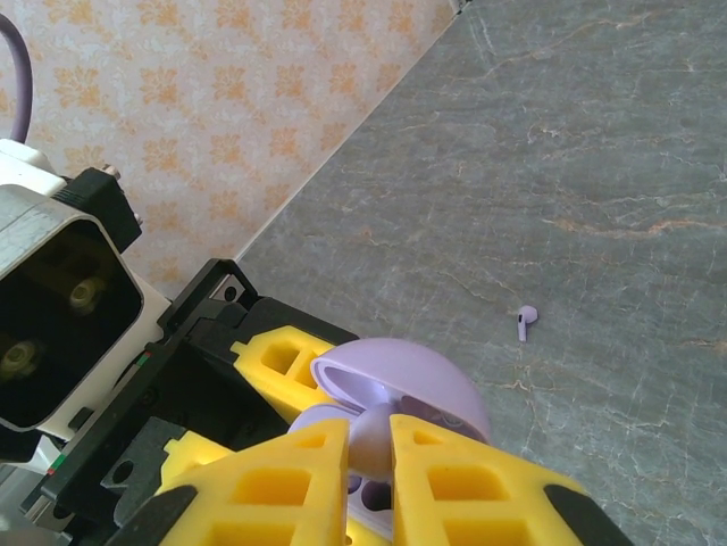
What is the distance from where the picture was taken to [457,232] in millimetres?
494

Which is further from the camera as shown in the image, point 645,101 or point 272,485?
point 645,101

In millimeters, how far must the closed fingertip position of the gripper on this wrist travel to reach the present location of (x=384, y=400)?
19

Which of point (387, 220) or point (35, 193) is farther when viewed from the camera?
point (387, 220)

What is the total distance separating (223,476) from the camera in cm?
6.6

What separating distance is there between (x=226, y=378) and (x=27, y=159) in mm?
86

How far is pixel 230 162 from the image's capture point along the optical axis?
0.693 metres

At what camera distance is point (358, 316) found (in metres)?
0.509

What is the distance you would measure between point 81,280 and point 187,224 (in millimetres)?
644

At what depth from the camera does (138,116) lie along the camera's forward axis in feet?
1.950

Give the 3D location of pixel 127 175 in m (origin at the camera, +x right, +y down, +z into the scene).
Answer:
(-0.339, -0.132, 0.621)

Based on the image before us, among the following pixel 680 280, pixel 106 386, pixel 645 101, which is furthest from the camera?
pixel 645 101

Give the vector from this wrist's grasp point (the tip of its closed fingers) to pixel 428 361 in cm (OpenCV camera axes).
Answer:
(1.4, -1.4, 1.1)

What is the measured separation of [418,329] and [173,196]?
17.37 inches

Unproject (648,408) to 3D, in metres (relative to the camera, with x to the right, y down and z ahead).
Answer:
(0.206, 0.103, 0.324)

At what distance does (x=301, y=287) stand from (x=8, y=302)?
1.623 feet

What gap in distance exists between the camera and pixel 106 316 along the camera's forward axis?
0.373 feet

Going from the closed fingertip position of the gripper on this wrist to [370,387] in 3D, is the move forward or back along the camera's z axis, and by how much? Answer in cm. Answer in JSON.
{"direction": "forward", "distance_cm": 1.9}

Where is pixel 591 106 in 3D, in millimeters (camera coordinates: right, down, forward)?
(246, -179, 485)

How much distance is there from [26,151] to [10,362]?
6.1 cm

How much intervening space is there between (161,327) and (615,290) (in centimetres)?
36.0

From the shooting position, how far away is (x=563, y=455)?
1.108ft

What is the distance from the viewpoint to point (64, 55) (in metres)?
0.522

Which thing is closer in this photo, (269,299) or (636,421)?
(269,299)

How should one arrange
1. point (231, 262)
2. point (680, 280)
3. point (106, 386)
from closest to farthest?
point (106, 386)
point (231, 262)
point (680, 280)

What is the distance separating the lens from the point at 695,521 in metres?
0.283

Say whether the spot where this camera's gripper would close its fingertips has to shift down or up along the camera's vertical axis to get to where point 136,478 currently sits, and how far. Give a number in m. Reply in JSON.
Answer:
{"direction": "down", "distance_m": 0.020}
